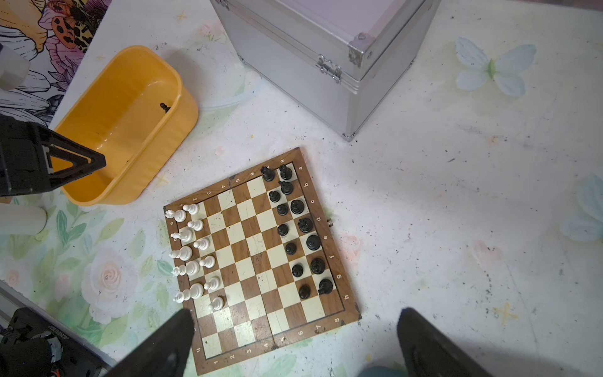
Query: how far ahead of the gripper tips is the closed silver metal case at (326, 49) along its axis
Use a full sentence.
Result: The fingertips would draw even with the closed silver metal case at (326, 49) after a forward move of 6.9 inches.
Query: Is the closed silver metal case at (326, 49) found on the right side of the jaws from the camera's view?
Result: yep
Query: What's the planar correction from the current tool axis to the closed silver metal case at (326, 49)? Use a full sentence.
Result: To center the closed silver metal case at (326, 49) on the tool axis, the gripper moves 1.2 inches right and 4.6 inches up.
